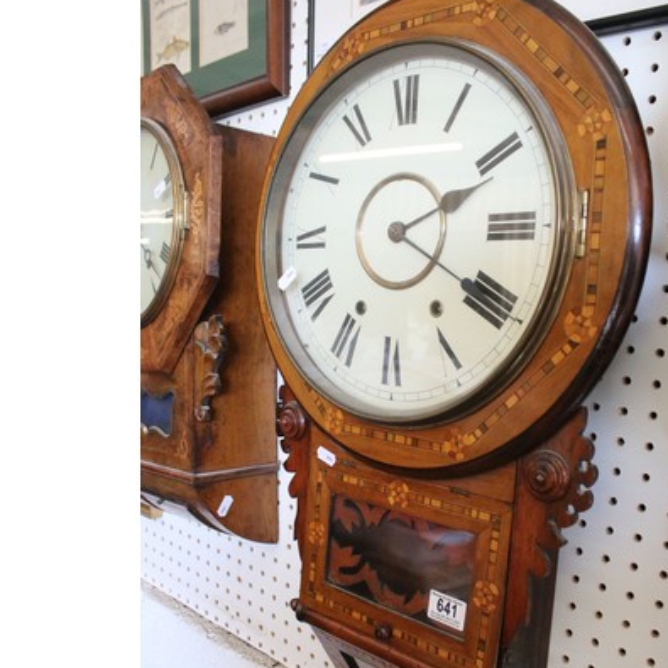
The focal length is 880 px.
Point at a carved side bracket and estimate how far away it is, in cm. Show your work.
Position in the image: (547, 511)
Edges: (504, 643), (580, 408)
Apparent size = sqrt((580 - 504)^2 + (643 - 408)^2) = 247 px
True size: about 18.8 cm
Distance from the camera = focal length * true size / apparent size = 880 * 18.8 / 247 = 67.0 cm
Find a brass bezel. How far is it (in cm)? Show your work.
Position in the image: (558, 251)
Edges: (359, 416), (484, 48)
Apparent size = sqrt((484 - 359)^2 + (416 - 48)^2) = 389 px
True size: about 30.0 cm
Distance from the camera = focal length * true size / apparent size = 880 * 30.0 / 389 = 67.9 cm
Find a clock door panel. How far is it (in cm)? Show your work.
Position in the image: (408, 563)
Edges: (310, 472), (498, 645)
Apparent size = sqrt((498 - 310)^2 + (645 - 472)^2) = 255 px
True size: about 21.8 cm
Distance from the camera = focal length * true size / apparent size = 880 * 21.8 / 255 = 75.2 cm
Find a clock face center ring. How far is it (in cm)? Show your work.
Position in the image: (399, 230)
Edges: (391, 288), (410, 173)
Apparent size = sqrt((410 - 391)^2 + (288 - 173)^2) = 117 px
True size: about 10.0 cm
Distance from the camera = focal length * true size / apparent size = 880 * 10.0 / 117 = 75.2 cm
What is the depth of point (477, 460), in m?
0.694
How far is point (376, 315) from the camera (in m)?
0.775
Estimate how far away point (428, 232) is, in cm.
73.8
